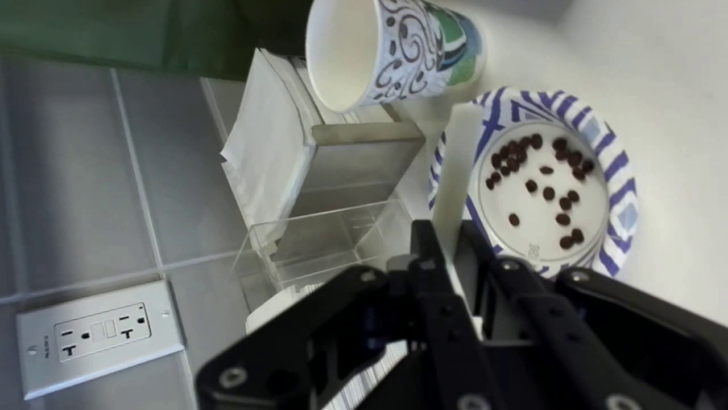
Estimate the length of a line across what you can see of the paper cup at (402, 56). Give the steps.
True size ~ 13.5 cm
Edge pixels: (306, 56), (485, 56)
Size in the image = 485 - 306 = 179 px
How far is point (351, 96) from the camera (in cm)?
28.8
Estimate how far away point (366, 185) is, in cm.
39.8
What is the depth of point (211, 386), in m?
0.080
